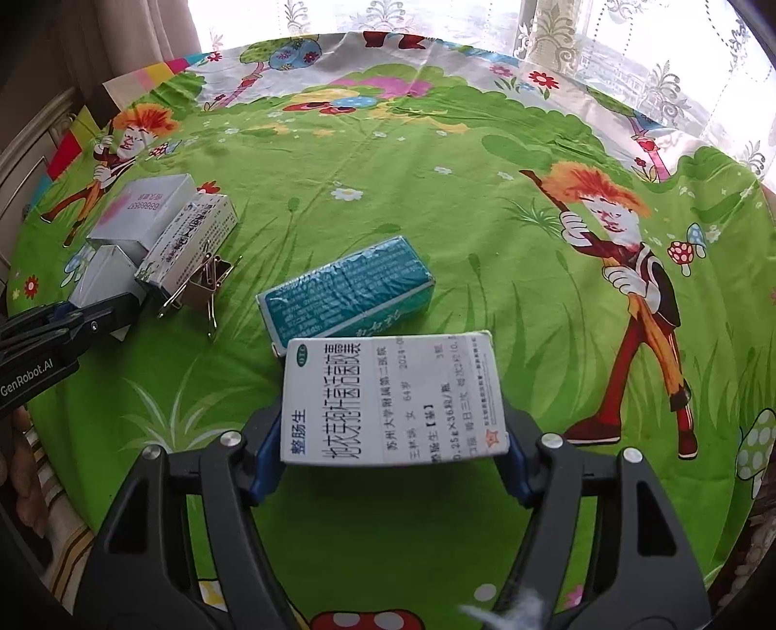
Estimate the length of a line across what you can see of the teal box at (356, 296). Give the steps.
True span ≈ 6.8 cm
Endpoints: (268, 332), (427, 269)
Apparent span = √((427 − 268)² + (332 − 269)²) = 171 px
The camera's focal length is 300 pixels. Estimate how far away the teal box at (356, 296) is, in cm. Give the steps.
Distance from the camera = focal length × true span / apparent span = 300 × 6.8 / 171 = 11.9 cm
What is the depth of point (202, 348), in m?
0.13
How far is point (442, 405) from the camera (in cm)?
8.2
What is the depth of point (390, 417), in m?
0.08
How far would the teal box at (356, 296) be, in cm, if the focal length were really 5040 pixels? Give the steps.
Distance from the camera = focal length × true span / apparent span = 5040 × 6.8 / 171 = 200.4 cm
